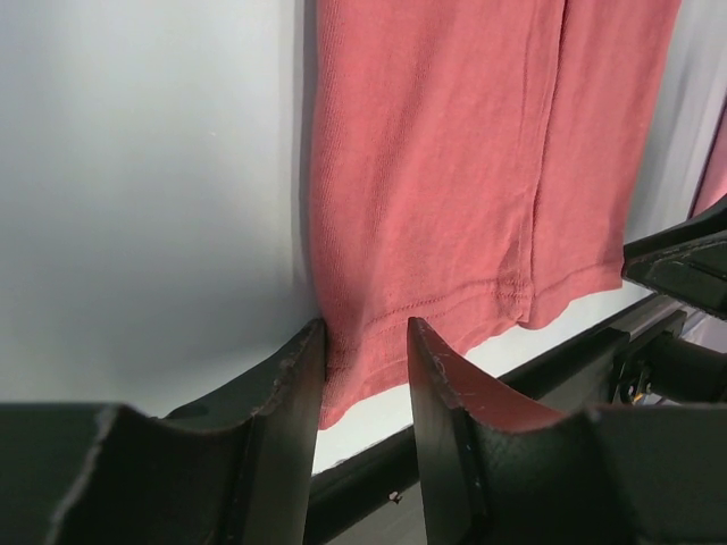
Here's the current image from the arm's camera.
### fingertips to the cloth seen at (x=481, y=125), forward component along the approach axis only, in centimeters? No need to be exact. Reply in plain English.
Along the tool axis, the cloth seen at (x=481, y=125) sits beyond the tool tip by 8 cm.

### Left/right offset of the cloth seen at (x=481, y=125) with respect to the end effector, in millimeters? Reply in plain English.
Relative to the jaws, the side-to-side position of the cloth seen at (x=481, y=125) is 49 mm right.

